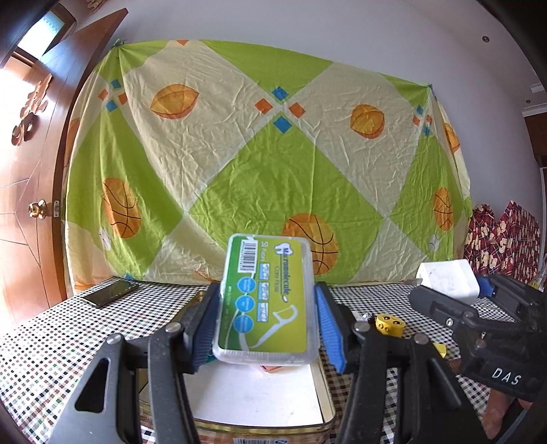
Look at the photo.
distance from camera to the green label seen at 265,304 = 10.1 centimetres
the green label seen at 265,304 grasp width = 4.1 centimetres
